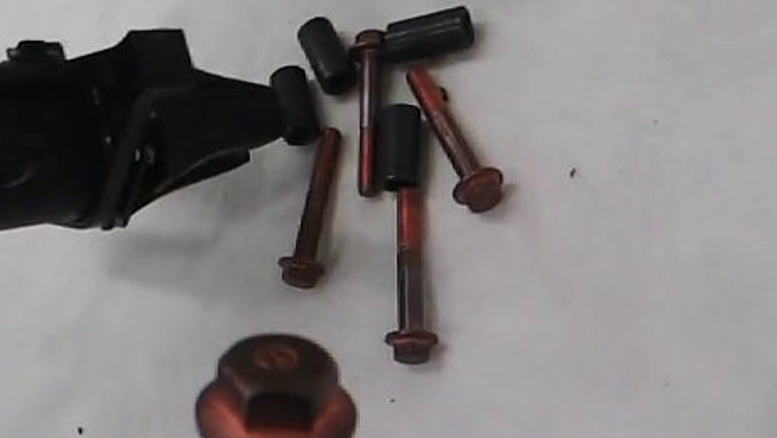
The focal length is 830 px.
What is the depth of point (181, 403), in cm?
38.2
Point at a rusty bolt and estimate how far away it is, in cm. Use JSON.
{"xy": [277, 405], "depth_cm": 9.5}
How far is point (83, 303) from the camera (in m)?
0.429
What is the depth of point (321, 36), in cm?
37.6
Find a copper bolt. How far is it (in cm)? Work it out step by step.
Location: (412, 342)
Edges: (397, 201), (415, 364)
Size in the image = sqrt((415 - 397)**2 + (364 - 201)**2) = 164 px
Real size ~ 6.9 cm
Depth = focal length * real size / size in the image = 830 * 6.9 / 164 = 34.9 cm
